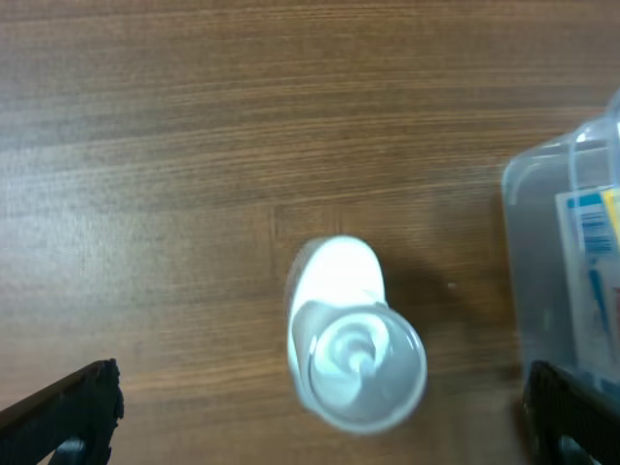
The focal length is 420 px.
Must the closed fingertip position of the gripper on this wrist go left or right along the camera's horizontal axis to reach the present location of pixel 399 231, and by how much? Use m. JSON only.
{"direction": "right", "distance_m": 0.049}

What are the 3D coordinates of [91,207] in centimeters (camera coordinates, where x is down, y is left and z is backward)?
(-1.3, 11.5, -22.5)

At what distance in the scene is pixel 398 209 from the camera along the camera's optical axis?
239 mm

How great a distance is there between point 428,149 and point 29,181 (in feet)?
0.712

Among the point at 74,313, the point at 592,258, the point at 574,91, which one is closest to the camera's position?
the point at 592,258

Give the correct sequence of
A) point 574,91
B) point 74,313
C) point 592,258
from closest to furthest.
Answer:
point 592,258
point 74,313
point 574,91

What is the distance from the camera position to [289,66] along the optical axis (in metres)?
0.235

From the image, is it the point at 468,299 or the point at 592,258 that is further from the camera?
the point at 468,299

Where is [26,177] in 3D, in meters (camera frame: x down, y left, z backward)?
(-0.029, 0.147, -0.222)

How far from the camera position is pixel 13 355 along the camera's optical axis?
0.220 metres

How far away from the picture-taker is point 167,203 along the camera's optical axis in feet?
0.748

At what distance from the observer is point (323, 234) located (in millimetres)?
235

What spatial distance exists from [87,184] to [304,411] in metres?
0.169

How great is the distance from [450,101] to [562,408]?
0.201 metres

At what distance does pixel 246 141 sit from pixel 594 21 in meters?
0.229

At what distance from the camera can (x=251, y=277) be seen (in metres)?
0.231

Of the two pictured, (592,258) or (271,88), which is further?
(271,88)

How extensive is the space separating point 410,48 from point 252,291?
0.545 ft

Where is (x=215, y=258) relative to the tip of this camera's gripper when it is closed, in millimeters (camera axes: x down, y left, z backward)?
(-20, 54, -134)

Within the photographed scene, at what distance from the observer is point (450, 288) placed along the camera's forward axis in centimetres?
24.1

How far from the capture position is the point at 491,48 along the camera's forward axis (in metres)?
0.246

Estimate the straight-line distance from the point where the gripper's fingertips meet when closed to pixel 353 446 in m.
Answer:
0.165

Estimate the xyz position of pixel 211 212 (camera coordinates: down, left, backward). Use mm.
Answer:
(-11, 53, -230)

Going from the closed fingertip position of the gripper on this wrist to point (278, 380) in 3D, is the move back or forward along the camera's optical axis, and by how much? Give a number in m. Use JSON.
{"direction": "forward", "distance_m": 0.136}

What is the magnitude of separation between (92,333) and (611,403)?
0.228m

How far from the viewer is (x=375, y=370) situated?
3.93 inches
